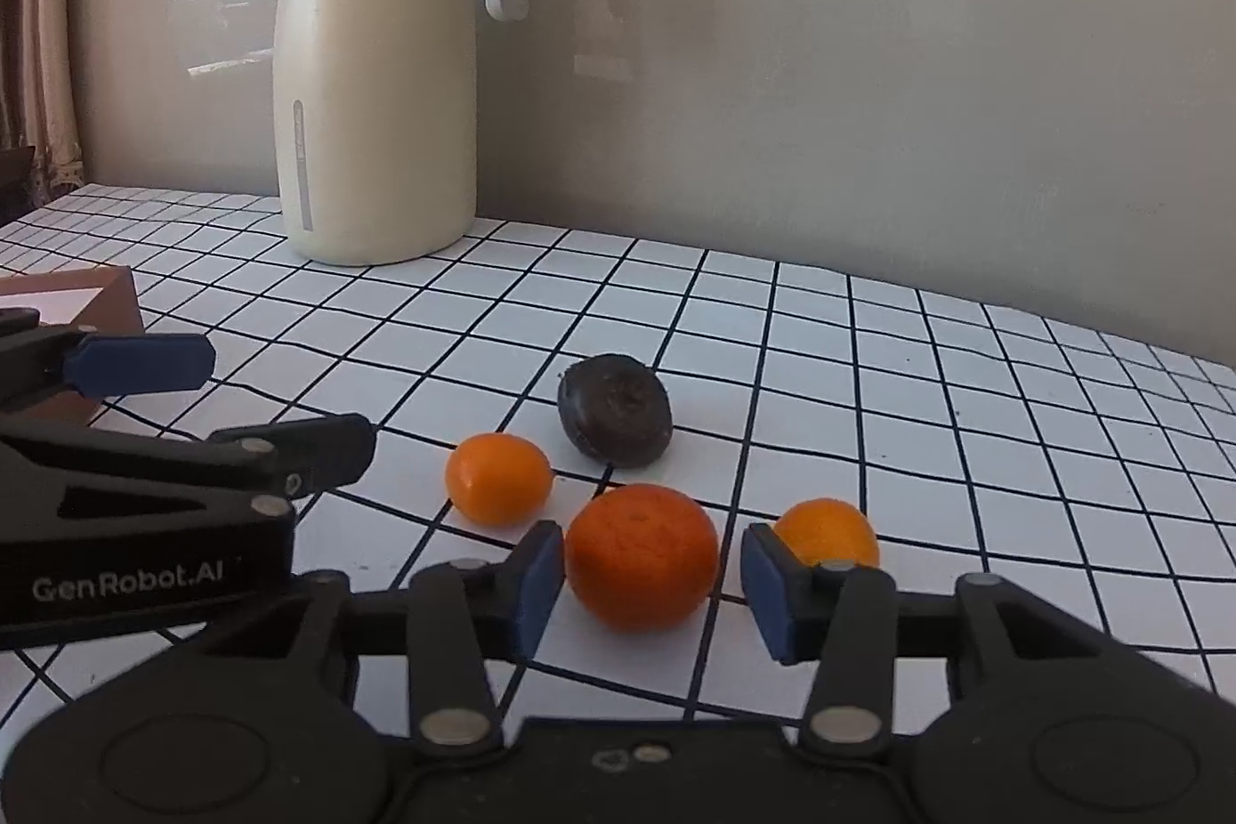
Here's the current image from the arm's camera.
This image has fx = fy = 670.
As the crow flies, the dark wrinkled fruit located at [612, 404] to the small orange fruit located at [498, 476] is 2 inches.
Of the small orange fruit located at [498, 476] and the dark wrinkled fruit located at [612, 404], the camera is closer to the small orange fruit.
